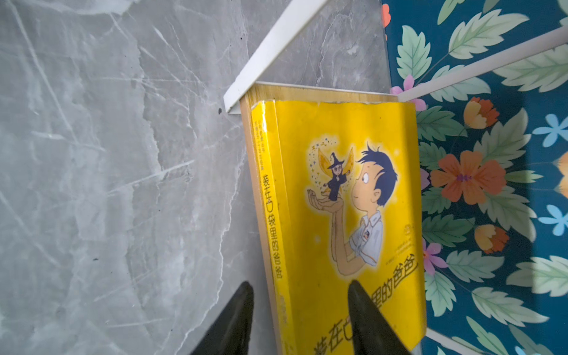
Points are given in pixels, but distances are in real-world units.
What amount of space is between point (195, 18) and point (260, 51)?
0.306 feet

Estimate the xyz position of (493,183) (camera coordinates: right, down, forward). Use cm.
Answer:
(27.4, 0.8, 25.1)

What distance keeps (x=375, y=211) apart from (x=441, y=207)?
22.6 centimetres

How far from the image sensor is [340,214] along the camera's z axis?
143 mm

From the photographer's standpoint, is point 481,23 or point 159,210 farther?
point 481,23

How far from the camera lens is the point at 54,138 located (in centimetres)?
12.1

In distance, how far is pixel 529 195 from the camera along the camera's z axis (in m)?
0.227

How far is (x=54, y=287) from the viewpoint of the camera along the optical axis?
0.121 metres

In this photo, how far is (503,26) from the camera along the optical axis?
0.221 m

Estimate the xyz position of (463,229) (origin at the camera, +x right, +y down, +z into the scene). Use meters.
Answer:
(0.264, 0.072, 0.288)

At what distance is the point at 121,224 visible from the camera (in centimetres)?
13.6

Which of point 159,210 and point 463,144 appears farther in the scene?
point 463,144

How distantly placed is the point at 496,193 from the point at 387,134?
8.57 inches

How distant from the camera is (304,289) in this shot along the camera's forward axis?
128 mm

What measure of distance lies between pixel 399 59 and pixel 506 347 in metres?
0.423

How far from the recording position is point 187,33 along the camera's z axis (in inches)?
6.13

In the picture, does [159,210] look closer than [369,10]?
Yes

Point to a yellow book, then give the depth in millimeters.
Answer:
(341, 192), 143 millimeters
